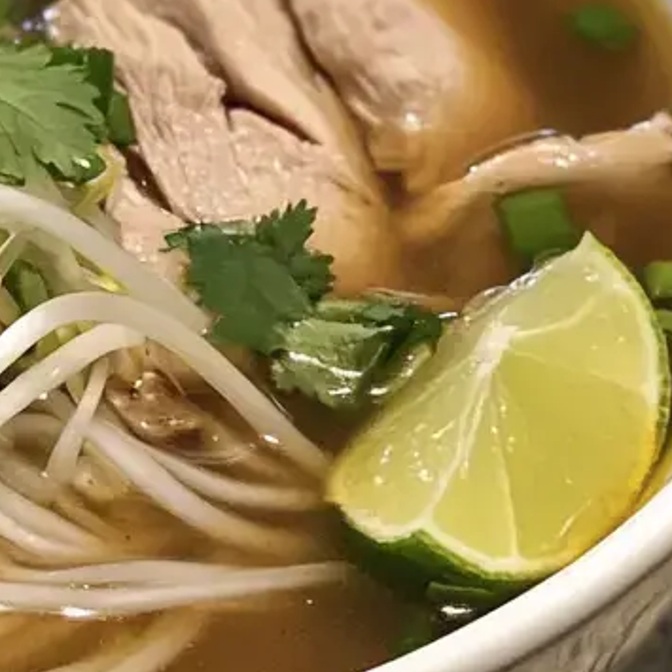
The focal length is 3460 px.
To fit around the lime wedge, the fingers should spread 2.6cm.
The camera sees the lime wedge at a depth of 36.2cm.
